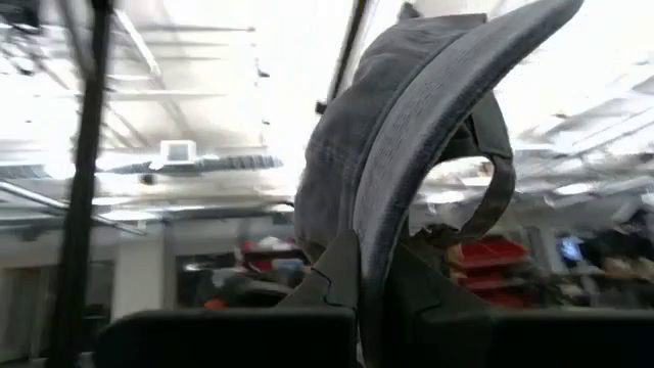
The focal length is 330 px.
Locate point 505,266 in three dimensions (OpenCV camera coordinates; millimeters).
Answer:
(2018, 925, 3733)

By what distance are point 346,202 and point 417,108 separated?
0.143 ft

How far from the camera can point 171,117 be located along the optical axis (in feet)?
11.252

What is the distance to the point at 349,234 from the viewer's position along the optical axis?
0.097 m

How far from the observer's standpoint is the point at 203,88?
320.2cm

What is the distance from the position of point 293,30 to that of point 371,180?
9.501 feet

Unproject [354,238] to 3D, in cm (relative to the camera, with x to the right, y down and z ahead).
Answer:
(0.7, 1.5, 9.3)

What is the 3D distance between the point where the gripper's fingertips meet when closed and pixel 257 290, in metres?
0.230

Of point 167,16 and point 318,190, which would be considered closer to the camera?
point 318,190

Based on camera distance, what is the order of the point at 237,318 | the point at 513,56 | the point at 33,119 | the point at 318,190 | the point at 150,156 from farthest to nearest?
1. the point at 150,156
2. the point at 33,119
3. the point at 318,190
4. the point at 513,56
5. the point at 237,318

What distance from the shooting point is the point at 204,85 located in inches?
124.60

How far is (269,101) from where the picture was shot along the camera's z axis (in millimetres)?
3405

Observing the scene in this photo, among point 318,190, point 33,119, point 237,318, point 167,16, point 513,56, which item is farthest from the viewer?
point 33,119

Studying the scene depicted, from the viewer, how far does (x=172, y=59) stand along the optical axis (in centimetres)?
289.0

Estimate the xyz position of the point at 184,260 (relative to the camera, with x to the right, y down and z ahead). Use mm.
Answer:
(-2124, 1093, 4785)

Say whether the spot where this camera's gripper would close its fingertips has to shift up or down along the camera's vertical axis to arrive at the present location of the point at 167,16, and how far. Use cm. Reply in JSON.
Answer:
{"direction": "up", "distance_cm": 133.1}

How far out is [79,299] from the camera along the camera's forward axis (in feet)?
1.808

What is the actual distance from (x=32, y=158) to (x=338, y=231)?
4501mm

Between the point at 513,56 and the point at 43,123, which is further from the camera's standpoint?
the point at 43,123

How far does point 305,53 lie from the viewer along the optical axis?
2.883 meters

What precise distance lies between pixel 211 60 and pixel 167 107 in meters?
0.786

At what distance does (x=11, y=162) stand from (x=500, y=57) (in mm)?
4643

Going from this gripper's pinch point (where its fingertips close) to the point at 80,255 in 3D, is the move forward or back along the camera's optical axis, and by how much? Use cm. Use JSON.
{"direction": "forward", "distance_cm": 45.4}

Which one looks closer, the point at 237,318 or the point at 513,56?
the point at 237,318

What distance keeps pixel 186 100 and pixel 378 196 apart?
3620 millimetres

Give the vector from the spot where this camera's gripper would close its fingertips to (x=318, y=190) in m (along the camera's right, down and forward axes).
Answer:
(-0.015, -0.016, 0.023)

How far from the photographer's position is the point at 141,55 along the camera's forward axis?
275.0 centimetres
